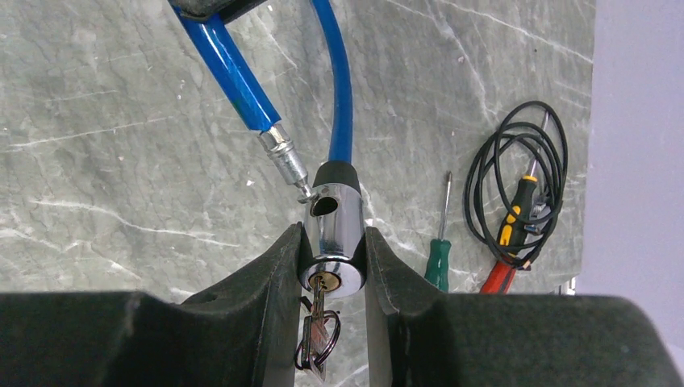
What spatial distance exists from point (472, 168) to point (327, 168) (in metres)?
0.283

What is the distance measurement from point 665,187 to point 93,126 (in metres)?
0.621

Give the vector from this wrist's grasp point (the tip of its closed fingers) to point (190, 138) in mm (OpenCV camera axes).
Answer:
(-108, -57, 104)

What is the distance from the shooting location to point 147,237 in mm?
249

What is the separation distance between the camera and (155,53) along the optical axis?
0.765 feet

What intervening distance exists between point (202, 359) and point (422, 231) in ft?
1.129

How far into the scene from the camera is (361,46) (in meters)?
0.307

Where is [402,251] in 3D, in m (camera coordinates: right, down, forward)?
(0.057, 0.063, 0.369)

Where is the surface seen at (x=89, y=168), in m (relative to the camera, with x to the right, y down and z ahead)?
(-0.169, -0.015, 0.226)

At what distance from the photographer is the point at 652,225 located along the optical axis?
472 millimetres

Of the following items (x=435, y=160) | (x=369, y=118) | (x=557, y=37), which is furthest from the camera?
(x=557, y=37)

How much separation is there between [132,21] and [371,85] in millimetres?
187

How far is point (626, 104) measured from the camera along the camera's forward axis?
468 mm

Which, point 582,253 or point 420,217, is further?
point 582,253

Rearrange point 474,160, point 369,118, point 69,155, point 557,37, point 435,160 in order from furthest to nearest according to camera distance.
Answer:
1. point 557,37
2. point 474,160
3. point 435,160
4. point 369,118
5. point 69,155

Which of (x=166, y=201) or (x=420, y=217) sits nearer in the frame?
(x=166, y=201)

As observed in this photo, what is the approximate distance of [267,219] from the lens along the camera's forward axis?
11.46 inches

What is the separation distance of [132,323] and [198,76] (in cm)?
25.0

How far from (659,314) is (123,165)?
66.7 cm

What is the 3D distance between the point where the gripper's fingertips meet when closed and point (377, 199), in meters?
0.196

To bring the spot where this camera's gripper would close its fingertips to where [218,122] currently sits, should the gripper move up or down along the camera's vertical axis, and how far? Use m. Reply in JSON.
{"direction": "up", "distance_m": 0.070}

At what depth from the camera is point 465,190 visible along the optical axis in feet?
1.309

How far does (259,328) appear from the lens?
0.067 metres

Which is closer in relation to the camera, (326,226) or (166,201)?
(326,226)

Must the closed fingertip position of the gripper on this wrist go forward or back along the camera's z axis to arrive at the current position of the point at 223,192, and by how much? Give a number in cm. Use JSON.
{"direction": "forward", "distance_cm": 12.1}

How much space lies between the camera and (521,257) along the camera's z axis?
0.433 meters

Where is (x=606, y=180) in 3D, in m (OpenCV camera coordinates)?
(0.378, -0.017, 0.507)
